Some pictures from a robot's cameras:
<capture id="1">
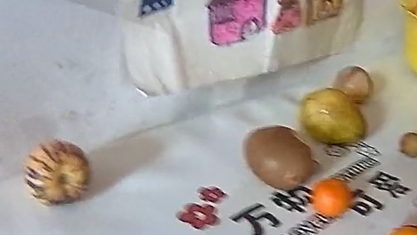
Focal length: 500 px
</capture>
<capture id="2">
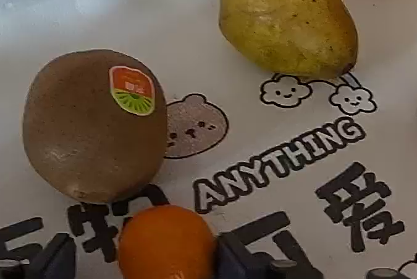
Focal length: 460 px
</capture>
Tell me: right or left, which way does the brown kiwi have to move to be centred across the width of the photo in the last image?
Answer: Right.
